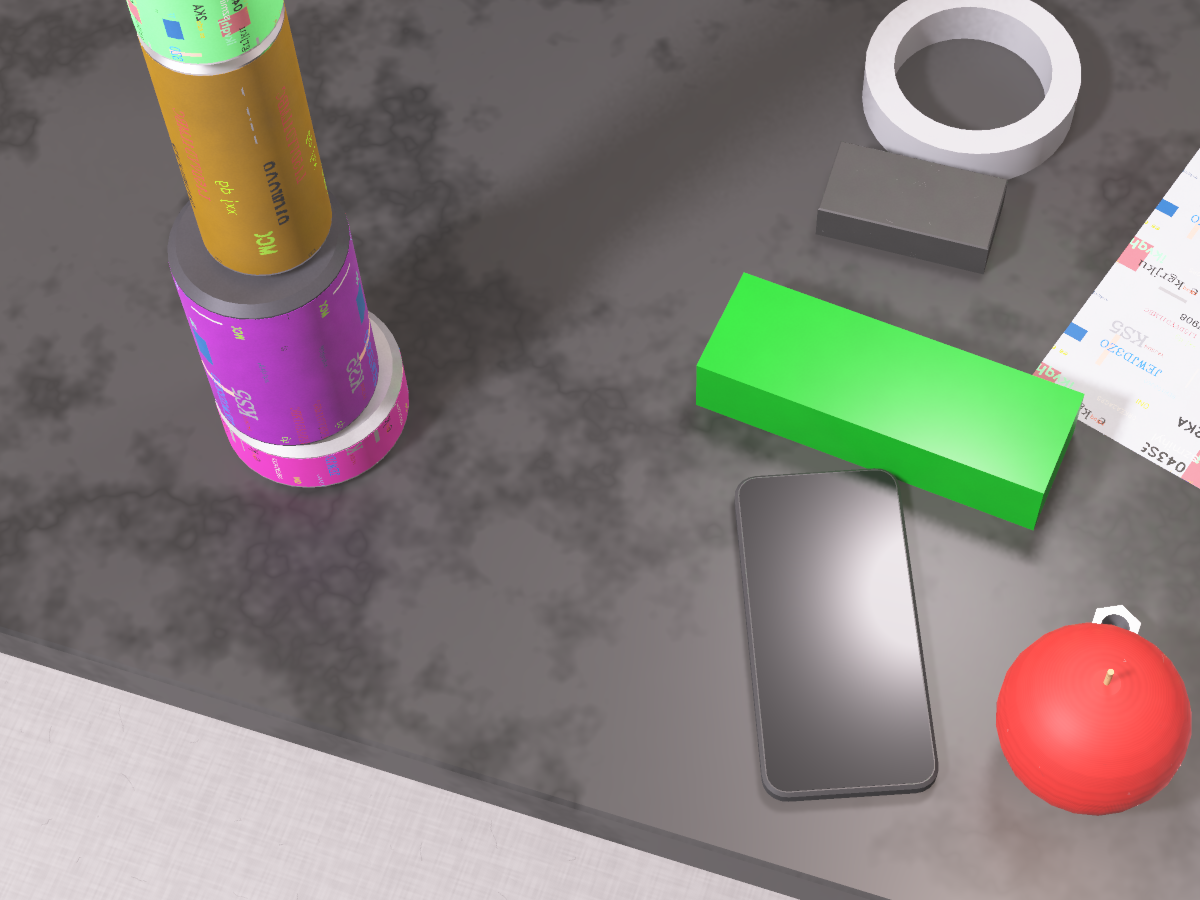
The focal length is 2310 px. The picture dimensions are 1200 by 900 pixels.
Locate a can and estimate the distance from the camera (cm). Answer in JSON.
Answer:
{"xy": [247, 154], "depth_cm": 84.9}

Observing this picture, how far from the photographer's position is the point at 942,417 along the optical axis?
1007mm

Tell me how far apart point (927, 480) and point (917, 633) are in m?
0.074

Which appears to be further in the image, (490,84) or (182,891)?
(182,891)

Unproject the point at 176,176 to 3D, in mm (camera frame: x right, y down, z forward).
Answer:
(-207, -134, 1128)

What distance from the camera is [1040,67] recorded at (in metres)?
1.134

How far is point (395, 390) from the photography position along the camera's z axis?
1025 mm

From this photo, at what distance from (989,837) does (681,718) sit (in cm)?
13.7

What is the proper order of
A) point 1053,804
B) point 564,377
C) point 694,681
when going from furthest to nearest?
1. point 564,377
2. point 694,681
3. point 1053,804

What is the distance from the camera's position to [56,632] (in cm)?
100.8

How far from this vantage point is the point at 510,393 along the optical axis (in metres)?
1.061

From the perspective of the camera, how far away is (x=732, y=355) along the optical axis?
1027 mm

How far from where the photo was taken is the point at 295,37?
3.836 ft

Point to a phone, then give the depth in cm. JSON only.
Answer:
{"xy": [834, 636], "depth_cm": 98.5}

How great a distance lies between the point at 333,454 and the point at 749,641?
19.9 cm

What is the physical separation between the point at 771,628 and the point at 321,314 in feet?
0.768

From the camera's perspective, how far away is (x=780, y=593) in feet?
3.269

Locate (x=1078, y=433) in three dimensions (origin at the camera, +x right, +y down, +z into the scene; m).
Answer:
(0.216, -0.007, 1.040)

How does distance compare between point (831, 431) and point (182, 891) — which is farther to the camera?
point (182, 891)
